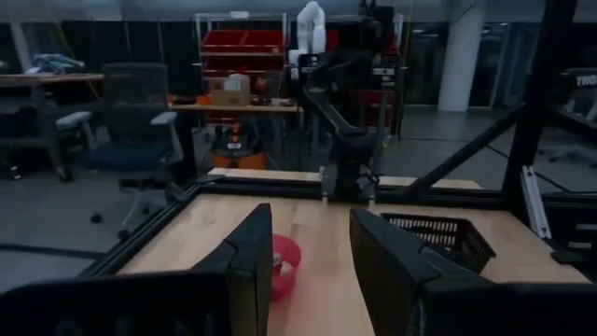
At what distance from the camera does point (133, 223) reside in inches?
88.34

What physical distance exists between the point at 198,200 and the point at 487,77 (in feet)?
19.053

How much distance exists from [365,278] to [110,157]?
2243 mm

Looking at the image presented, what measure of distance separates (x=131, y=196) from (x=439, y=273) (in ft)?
9.959

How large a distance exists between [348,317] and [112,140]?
2.500m

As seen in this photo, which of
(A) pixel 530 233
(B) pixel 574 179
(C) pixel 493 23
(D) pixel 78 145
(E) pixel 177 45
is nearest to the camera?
(A) pixel 530 233

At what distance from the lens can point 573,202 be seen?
0.669 meters

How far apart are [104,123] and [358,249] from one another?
2.720 metres

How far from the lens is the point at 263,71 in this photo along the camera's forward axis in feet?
10.758

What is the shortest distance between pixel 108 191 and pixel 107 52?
2790 mm

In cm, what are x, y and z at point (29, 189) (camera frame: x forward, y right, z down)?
(275.8, -250.2, 17.4)

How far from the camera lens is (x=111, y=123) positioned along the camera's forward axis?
2307 mm

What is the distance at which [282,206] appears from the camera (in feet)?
2.228

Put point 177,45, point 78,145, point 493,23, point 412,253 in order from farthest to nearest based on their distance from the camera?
point 493,23
point 177,45
point 78,145
point 412,253

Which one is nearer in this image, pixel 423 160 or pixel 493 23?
pixel 423 160

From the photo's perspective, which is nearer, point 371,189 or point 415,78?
point 371,189

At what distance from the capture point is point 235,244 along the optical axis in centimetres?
7.3

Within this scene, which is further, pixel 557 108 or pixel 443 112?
pixel 443 112

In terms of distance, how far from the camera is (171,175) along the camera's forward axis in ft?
8.468

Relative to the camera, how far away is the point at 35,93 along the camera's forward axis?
281.5 cm

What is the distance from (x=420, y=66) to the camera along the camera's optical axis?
5065mm

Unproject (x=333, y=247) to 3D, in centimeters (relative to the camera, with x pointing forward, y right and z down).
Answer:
(52.8, 5.8, 13.4)

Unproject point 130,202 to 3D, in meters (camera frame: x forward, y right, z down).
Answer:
(2.570, -1.458, 0.265)
